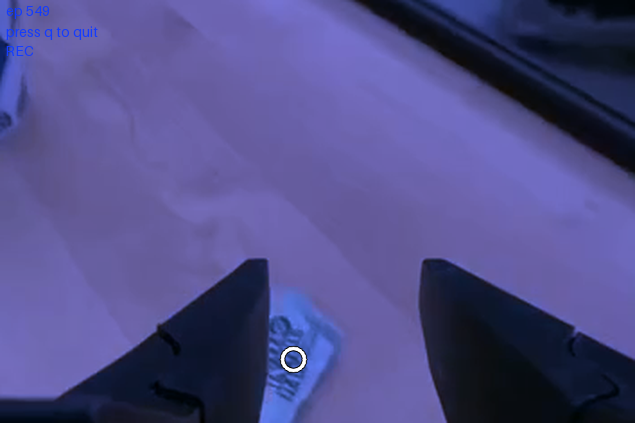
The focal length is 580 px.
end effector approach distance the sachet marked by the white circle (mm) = 77
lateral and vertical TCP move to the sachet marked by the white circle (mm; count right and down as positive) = (-9, 78)
